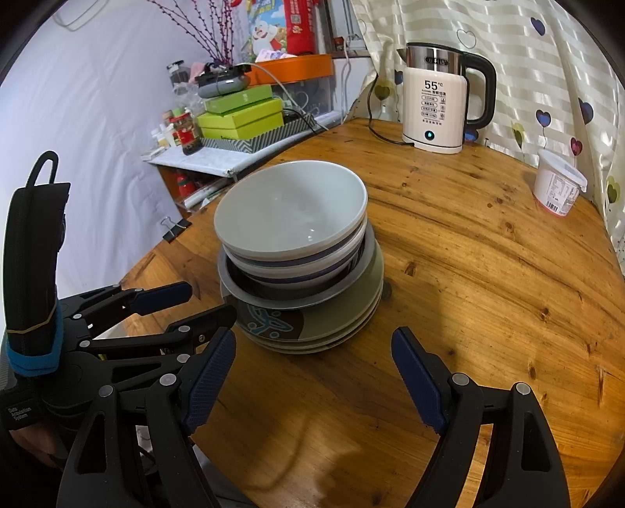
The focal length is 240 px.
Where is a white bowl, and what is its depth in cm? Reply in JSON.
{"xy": [289, 210], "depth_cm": 21.0}
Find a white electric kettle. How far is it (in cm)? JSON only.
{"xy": [434, 120], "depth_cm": 36.4}
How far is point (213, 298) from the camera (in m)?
0.24
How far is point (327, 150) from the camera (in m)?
0.45
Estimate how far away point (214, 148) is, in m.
0.61
